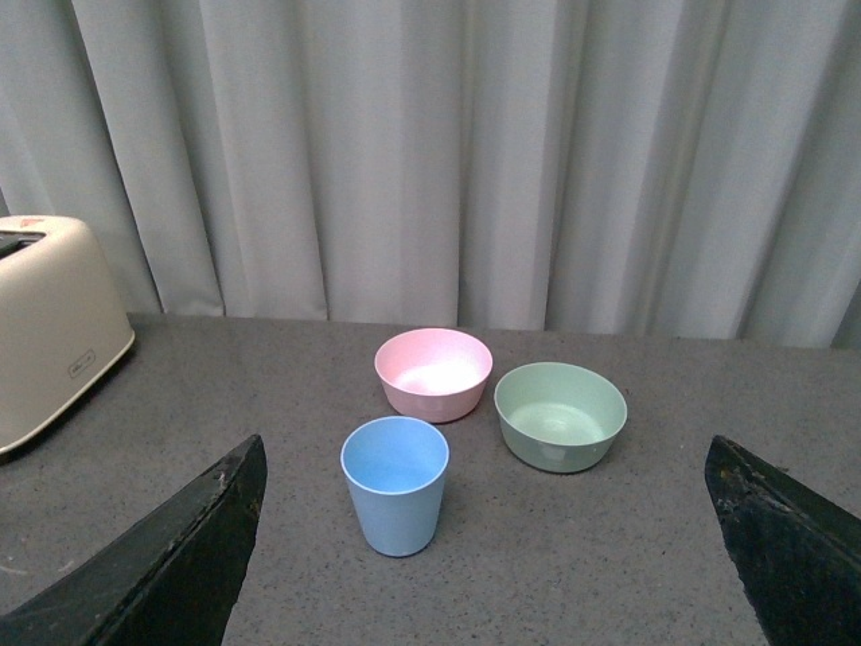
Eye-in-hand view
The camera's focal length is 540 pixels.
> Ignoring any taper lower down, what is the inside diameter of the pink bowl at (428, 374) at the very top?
116 mm
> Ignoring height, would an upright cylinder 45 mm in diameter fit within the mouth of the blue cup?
yes
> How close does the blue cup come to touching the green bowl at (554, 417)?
83 mm
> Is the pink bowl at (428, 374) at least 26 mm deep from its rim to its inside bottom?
yes
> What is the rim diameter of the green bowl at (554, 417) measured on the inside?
111 mm
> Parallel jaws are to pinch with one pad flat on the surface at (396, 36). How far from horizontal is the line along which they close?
4 degrees
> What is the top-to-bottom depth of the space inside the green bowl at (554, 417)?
44 mm
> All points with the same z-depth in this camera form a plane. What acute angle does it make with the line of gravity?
30 degrees
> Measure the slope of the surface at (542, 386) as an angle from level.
68 degrees
